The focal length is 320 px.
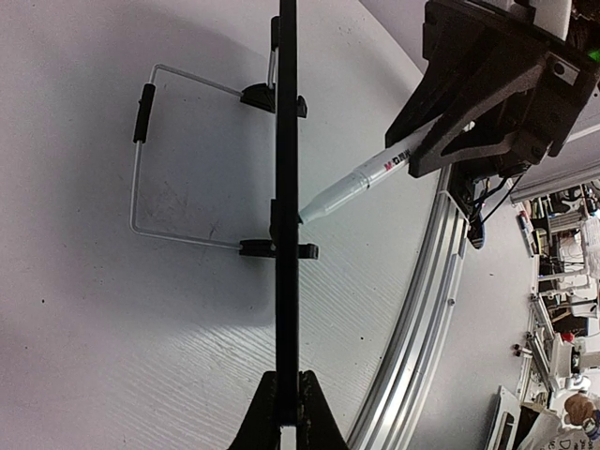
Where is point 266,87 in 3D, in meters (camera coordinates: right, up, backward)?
(-0.027, 0.142, -0.325)

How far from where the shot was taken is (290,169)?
0.08 m

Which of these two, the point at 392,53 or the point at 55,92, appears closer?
the point at 55,92

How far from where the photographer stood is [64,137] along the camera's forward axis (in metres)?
0.21

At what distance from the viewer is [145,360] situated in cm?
21.2

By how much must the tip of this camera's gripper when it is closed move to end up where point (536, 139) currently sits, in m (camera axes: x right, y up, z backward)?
(0.133, 0.095, -0.042)

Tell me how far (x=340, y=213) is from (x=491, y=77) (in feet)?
0.84

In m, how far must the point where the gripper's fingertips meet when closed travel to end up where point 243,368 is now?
0.18

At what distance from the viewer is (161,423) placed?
0.20 meters

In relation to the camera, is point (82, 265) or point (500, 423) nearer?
point (82, 265)

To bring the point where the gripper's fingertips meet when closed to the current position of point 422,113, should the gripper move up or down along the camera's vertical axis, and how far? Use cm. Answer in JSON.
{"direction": "up", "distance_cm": 9.8}

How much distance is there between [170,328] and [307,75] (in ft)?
1.10

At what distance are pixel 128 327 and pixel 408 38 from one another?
2.286ft

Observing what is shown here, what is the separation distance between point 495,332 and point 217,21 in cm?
70.8

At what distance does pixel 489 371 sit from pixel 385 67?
603mm

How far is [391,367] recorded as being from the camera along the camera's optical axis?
1.120ft

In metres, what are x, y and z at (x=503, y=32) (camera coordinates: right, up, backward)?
(0.101, 0.089, -0.111)

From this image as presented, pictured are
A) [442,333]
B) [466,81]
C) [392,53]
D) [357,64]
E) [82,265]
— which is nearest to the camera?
[466,81]

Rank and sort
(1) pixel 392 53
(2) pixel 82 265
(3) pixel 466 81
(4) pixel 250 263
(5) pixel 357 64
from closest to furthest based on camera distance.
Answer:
(3) pixel 466 81
(2) pixel 82 265
(4) pixel 250 263
(5) pixel 357 64
(1) pixel 392 53

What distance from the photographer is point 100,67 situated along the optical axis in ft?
0.78

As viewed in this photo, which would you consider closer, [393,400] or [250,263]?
[250,263]

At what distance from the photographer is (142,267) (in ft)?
0.75

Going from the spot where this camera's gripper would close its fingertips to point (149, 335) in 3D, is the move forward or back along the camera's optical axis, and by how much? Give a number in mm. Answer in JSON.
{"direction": "forward", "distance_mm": 125}

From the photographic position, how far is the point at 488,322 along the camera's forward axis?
510 mm

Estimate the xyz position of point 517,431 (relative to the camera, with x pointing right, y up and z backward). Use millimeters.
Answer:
(694, -655, -660)

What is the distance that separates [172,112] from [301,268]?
0.640 ft

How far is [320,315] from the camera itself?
1.019 feet
